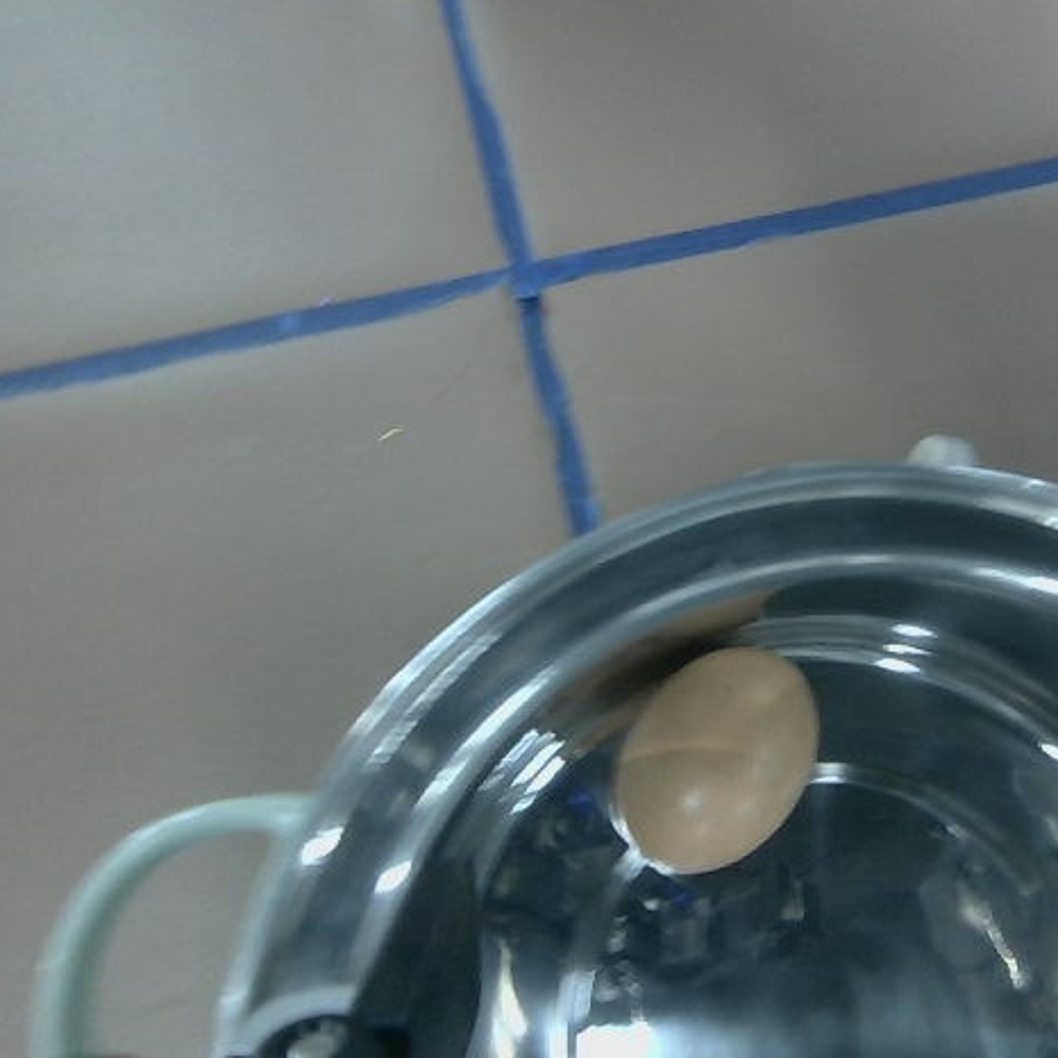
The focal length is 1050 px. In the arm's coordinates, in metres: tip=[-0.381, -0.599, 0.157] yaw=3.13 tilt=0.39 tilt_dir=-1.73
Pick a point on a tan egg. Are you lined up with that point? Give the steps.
Tan egg: pixel (714, 773)
Spot straight below the gripper: (700, 863)
Offset right in the picture ~ 0.003 m
Offset up in the picture ~ 0.021 m
Picture right, in the arm's axes = (cos(yaw), sin(yaw)) = (cos(3.13), sin(3.13)) = (-1.000, 0.012)
Picture up, in the arm's axes = (-sin(yaw), cos(yaw)) = (-0.012, -1.000)
Move = offset right * picture right + offset up * picture up = 0.003 * (-1.000, 0.012) + 0.021 * (-0.012, -1.000) = (-0.003, -0.021) m
Target = tip + move = (-0.381, -0.599) + (-0.003, -0.021) = (-0.384, -0.620) m
Length of the move = sqrt((-0.003)**2 + (-0.021)**2) = 0.021 m
Lined up (within 0.02 m)? 0.021 >= 0.02, so no
